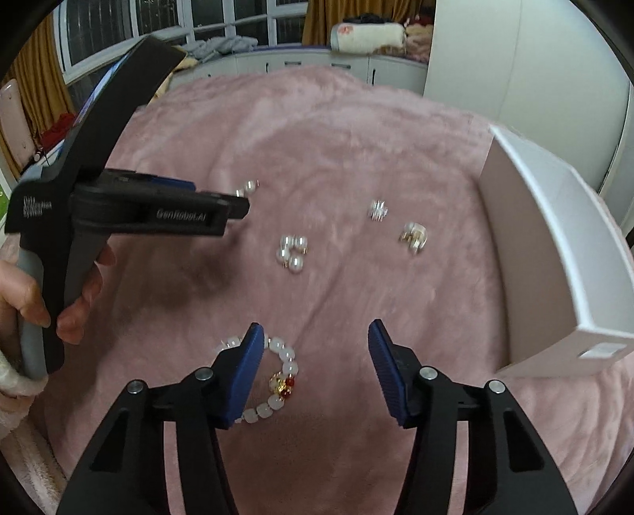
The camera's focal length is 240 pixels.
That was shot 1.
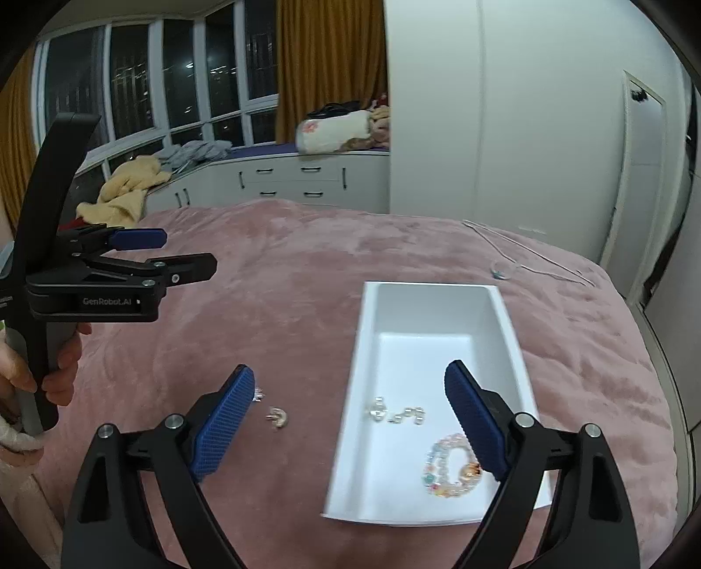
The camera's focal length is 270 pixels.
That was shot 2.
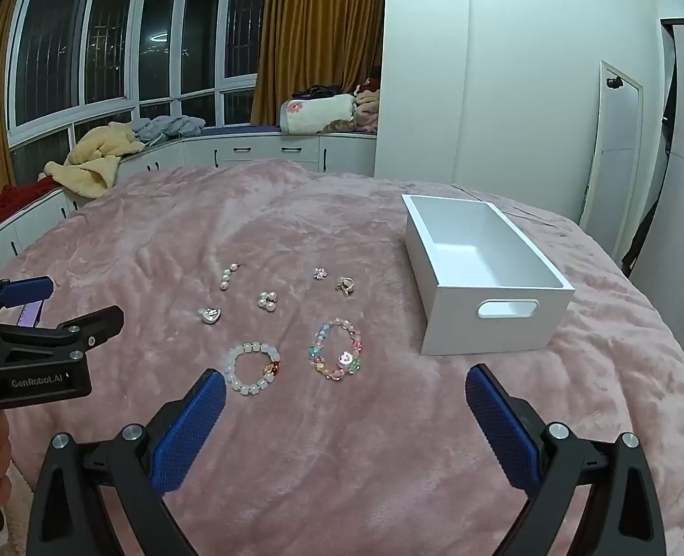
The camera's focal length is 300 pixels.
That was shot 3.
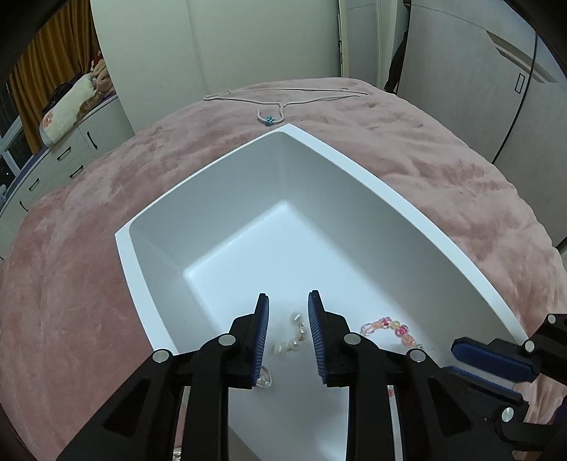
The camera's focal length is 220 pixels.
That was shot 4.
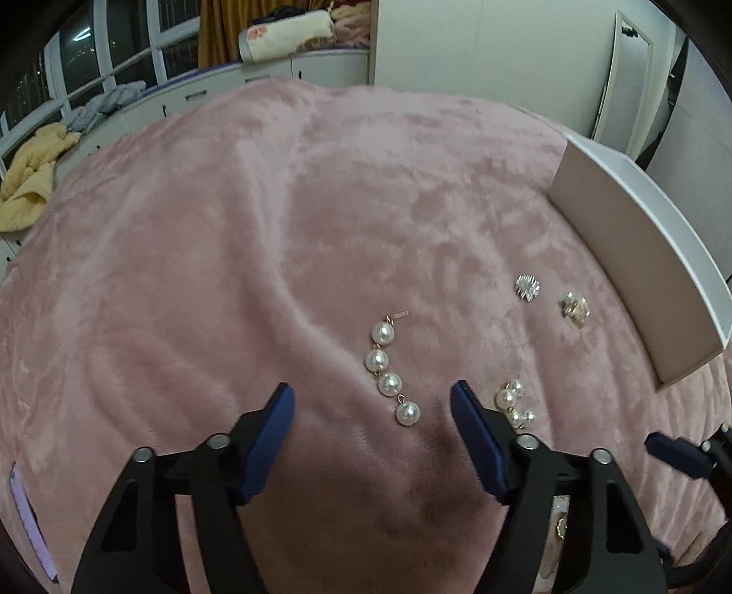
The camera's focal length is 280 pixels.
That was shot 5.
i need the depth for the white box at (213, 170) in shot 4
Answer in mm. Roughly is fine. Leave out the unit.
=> 164
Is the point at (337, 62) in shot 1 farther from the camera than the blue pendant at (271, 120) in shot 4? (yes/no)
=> Yes.
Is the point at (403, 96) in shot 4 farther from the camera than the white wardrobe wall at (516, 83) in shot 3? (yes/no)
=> Yes.
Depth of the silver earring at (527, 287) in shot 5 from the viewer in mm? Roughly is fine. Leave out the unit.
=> 196
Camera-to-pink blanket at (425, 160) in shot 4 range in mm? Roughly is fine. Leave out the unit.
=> 277
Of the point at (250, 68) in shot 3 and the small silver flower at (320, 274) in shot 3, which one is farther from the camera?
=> point at (250, 68) in shot 3
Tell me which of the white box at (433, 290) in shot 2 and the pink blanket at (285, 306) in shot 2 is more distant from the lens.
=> pink blanket
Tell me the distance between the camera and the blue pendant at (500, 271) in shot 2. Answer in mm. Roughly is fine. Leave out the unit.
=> 493
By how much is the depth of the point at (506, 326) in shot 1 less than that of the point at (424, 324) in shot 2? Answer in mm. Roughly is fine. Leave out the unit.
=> 224
